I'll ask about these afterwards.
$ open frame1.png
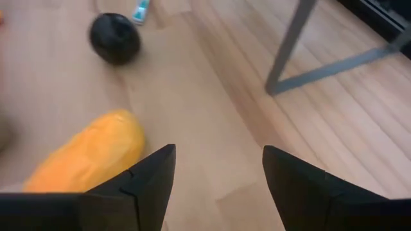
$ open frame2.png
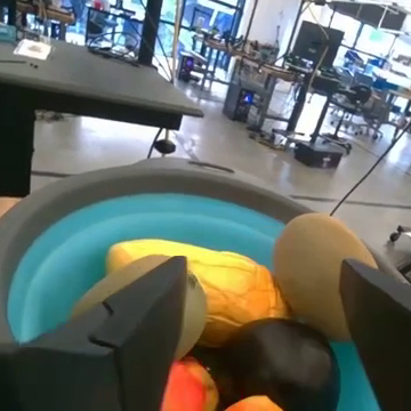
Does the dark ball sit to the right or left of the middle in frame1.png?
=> left
